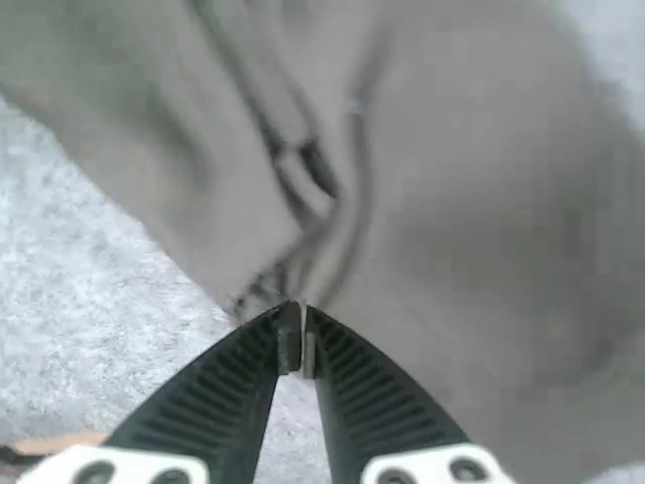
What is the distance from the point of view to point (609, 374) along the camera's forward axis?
0.629 feet

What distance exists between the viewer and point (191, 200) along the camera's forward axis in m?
0.164

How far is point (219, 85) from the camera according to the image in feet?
0.489

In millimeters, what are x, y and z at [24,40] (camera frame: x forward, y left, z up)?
(149, 101, 66)

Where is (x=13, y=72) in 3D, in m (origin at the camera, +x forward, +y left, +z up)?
(0.153, 0.108, 0.058)

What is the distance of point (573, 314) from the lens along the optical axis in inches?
7.14

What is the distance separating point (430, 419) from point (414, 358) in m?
0.103

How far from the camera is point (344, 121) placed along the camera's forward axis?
0.152 meters

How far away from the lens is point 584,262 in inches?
6.95

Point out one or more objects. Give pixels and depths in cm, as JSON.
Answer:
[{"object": "olive shirt", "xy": [454, 201], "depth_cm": 16.3}]

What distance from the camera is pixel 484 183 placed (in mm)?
166

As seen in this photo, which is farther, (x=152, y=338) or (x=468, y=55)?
(x=152, y=338)

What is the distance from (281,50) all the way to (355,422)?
114mm

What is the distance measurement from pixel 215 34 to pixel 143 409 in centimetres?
11.6

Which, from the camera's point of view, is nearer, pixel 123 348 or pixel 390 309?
pixel 390 309

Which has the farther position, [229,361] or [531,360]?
[531,360]

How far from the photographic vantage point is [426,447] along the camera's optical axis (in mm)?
81

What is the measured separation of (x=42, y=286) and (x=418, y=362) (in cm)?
16.1
